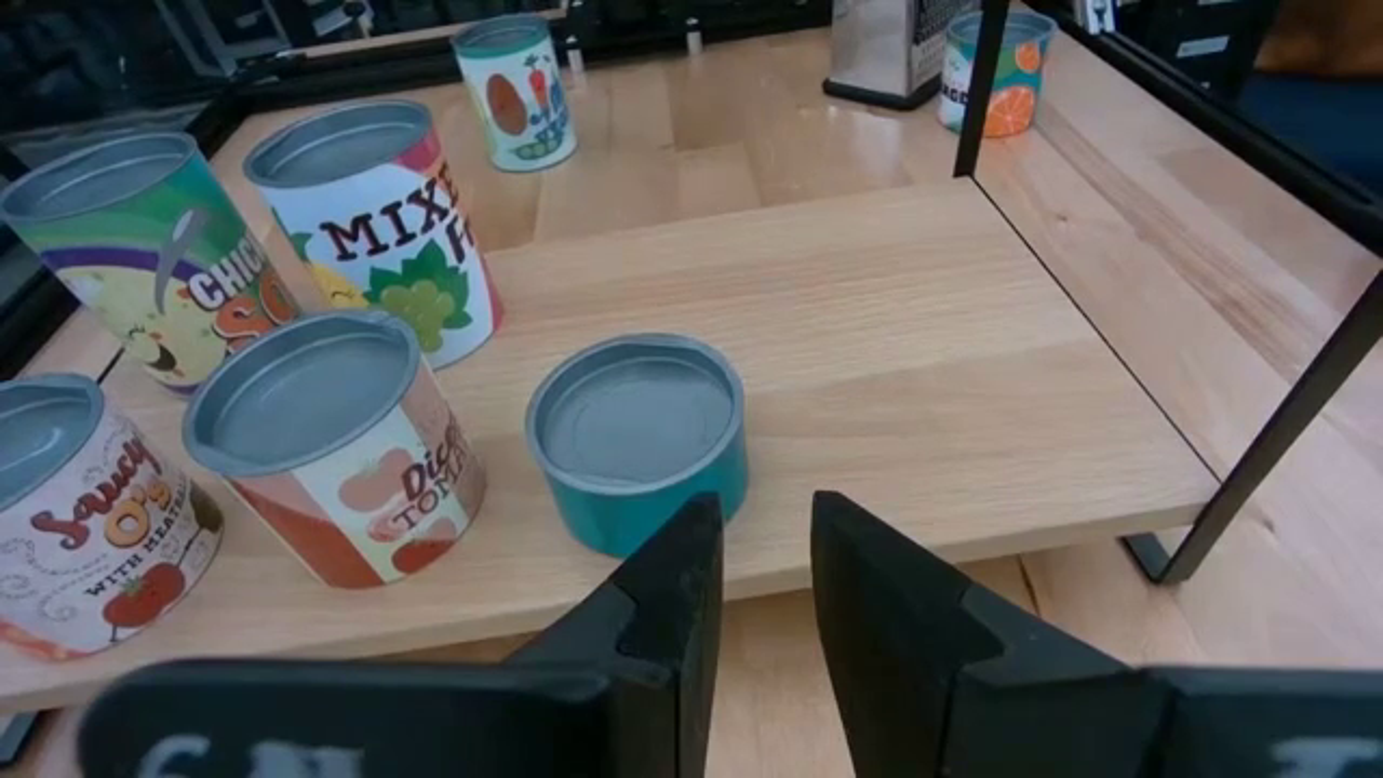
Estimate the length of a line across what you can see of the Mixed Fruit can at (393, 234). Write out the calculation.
Real size ≈ 5.6 cm
Opposite edges: (309, 265), (463, 210)
Apparent size = √((463 − 309)² + (265 − 210)²) = 164 px
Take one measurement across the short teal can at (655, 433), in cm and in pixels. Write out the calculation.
Real size ≈ 6.0 cm
Opposite edges: (545, 475), (743, 400)
Apparent size = √((743 − 545)² + (475 − 400)²) = 212 px
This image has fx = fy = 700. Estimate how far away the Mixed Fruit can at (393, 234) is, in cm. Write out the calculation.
Distance = focal length × real size ÷ apparent size = 700 × 5.6 ÷ 164 = 23.9 cm
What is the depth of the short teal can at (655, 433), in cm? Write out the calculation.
Distance = focal length × real size ÷ apparent size = 700 × 6.0 ÷ 212 = 19.8 cm
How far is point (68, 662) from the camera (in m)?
0.20
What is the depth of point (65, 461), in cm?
18.0
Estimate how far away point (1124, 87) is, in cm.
49.1
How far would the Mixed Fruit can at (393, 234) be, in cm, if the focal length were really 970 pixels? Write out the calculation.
Distance = focal length × real size ÷ apparent size = 970 × 5.6 ÷ 164 = 33.1 cm
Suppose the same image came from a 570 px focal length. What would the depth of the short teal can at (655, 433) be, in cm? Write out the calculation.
Distance = focal length × real size ÷ apparent size = 570 × 6.0 ÷ 212 = 16.1 cm
